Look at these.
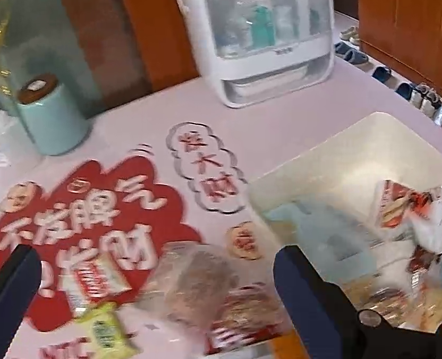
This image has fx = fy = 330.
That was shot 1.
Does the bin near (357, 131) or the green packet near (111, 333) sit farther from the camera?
bin
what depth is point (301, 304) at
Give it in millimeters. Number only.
95
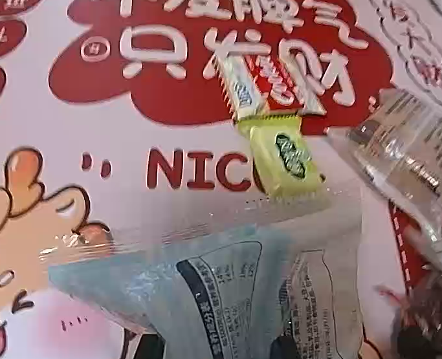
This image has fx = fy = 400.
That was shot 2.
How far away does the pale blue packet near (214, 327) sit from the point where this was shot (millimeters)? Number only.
118
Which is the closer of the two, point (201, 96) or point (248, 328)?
point (248, 328)
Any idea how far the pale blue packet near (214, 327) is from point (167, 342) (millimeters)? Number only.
16
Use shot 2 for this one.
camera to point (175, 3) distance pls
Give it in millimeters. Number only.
369
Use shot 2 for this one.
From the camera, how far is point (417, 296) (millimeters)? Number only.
238
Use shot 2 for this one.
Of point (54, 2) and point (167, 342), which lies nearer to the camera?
point (167, 342)
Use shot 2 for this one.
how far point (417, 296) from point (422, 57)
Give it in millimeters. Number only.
303
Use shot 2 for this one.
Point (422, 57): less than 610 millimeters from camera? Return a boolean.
true
